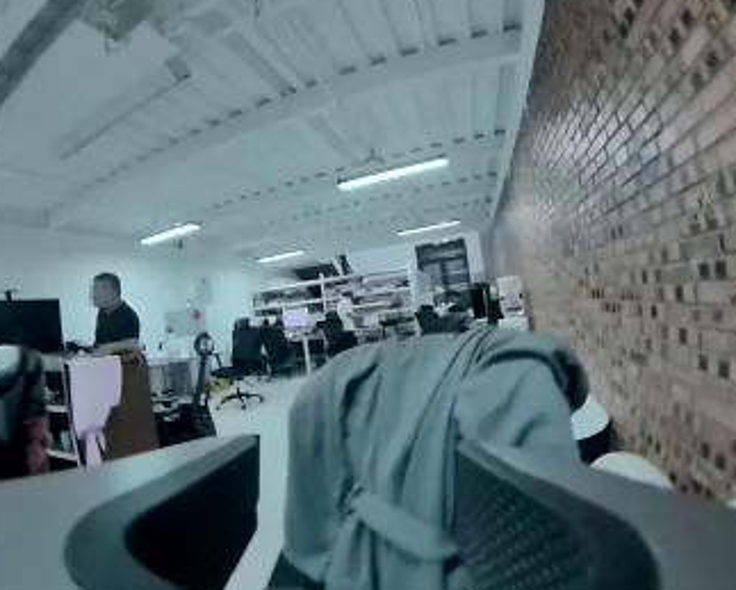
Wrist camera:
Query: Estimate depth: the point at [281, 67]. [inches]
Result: Roughly 84.9 inches.
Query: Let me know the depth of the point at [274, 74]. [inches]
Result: Roughly 87.0 inches.
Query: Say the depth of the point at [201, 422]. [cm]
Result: Roughly 224.4 centimetres.
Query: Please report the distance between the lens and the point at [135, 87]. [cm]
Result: Roughly 161.1 centimetres.
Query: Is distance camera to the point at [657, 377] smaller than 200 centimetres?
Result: Yes.
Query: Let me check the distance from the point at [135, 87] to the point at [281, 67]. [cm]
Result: Roughly 103.5 centimetres.
